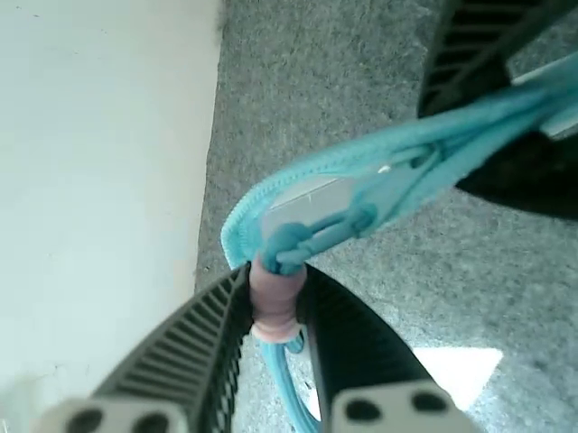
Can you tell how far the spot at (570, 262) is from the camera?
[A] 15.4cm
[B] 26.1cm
B
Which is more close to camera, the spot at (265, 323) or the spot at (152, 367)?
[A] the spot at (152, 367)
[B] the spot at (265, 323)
A
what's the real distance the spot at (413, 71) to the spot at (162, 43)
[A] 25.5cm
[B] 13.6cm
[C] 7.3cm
A
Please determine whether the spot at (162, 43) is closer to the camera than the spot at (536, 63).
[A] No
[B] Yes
A
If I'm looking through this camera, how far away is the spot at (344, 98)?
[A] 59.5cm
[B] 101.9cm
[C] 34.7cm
C
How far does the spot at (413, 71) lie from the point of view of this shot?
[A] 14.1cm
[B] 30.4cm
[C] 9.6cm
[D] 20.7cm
B
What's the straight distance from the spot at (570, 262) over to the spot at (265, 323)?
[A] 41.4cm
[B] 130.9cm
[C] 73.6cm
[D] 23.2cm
D
